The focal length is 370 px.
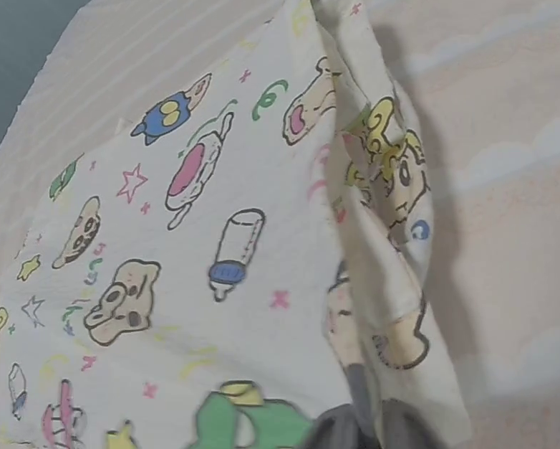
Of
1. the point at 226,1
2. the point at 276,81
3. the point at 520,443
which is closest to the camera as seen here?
the point at 520,443

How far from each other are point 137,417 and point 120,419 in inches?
0.44

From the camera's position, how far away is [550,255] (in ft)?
0.33

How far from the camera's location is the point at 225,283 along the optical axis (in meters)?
0.15

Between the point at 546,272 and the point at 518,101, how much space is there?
0.08 meters

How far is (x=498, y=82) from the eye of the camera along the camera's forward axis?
0.457 feet

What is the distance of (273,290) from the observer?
0.450 feet

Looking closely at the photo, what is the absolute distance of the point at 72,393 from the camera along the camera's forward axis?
17.1 centimetres

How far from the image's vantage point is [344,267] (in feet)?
0.34

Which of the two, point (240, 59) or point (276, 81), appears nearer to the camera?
point (276, 81)

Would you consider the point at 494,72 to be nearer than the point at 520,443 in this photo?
No

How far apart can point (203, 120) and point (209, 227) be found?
66 millimetres

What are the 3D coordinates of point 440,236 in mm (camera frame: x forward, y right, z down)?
(129, 59, 5)

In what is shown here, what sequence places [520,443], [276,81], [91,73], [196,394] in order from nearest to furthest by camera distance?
[520,443] < [196,394] < [276,81] < [91,73]

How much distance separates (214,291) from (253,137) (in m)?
0.07

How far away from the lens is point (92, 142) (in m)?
0.39

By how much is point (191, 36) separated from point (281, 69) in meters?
0.24

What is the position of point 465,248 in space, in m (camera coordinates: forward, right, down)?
(0.120, 0.065, 0.009)

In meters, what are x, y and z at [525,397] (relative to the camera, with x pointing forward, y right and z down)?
(0.089, 0.071, 0.053)

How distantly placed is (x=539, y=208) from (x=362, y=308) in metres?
0.07

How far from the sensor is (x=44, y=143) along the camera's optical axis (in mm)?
535

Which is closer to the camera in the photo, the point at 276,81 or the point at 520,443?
the point at 520,443

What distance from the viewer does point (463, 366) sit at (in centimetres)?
10.5
